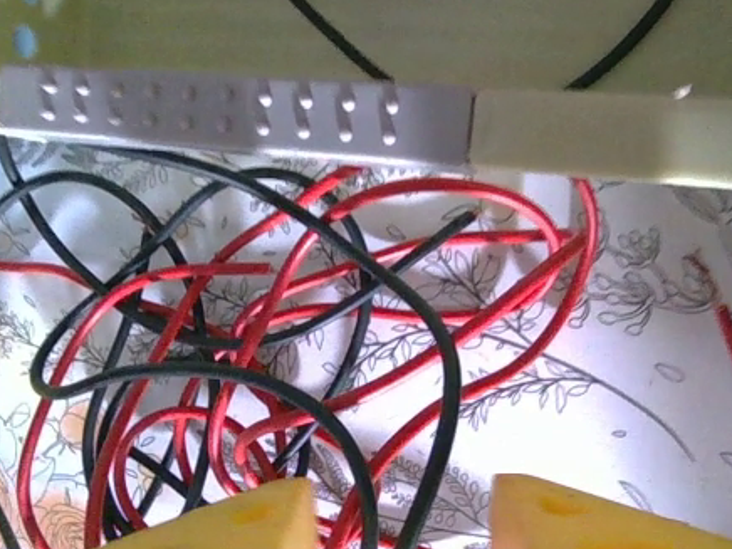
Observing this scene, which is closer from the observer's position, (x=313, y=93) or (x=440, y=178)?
(x=313, y=93)

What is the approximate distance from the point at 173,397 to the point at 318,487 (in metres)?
0.051

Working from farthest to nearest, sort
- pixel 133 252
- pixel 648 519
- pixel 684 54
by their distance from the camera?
pixel 133 252 > pixel 684 54 > pixel 648 519

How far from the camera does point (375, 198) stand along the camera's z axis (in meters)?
0.166

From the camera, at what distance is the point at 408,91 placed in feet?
0.287

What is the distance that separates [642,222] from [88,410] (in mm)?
164

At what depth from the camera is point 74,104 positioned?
104mm

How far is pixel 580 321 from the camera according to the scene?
0.532 ft

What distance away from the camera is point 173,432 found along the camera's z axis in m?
0.200

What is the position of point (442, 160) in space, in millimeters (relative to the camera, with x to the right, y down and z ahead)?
(10, -15, 87)

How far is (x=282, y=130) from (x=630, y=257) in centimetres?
10.1

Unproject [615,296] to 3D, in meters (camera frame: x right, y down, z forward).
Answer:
(0.062, 0.005, 0.159)

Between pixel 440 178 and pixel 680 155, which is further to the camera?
pixel 440 178

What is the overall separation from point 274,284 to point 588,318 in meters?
0.080

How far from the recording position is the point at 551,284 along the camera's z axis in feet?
0.531

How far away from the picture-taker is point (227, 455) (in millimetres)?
192

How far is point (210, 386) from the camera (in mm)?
183

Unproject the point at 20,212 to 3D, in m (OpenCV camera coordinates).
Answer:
(-0.110, -0.020, 0.213)

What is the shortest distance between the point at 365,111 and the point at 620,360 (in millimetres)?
104

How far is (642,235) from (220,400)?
0.114 metres

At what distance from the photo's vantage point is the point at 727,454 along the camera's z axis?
15.3 centimetres

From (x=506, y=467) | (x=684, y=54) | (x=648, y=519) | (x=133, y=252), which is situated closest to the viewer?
(x=648, y=519)

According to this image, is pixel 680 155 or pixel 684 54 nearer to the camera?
pixel 680 155
